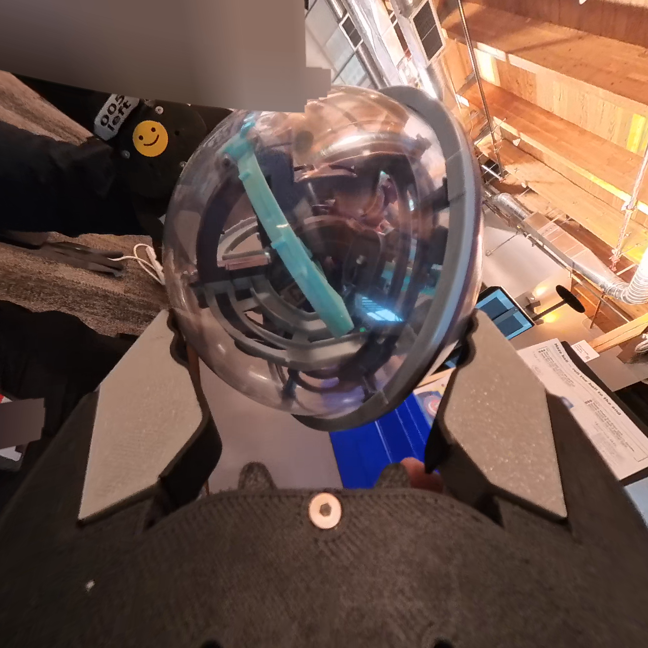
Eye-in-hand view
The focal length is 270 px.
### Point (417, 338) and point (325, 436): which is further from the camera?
Point (325, 436) sits farther back.

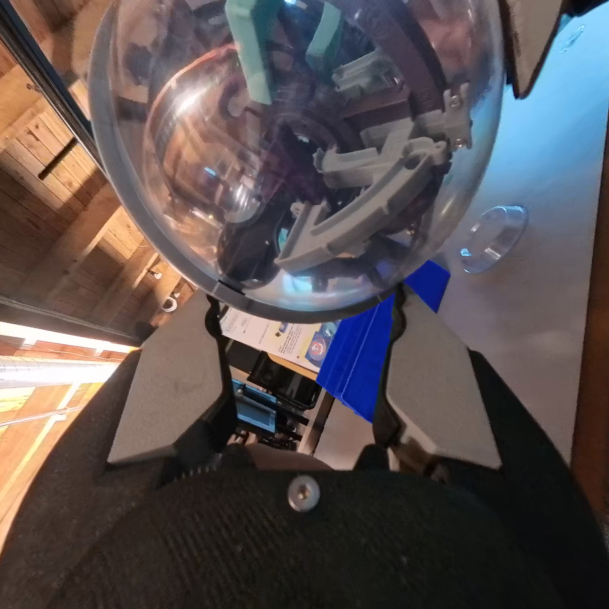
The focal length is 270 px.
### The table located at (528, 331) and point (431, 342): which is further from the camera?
The table located at (528, 331) sits farther back.

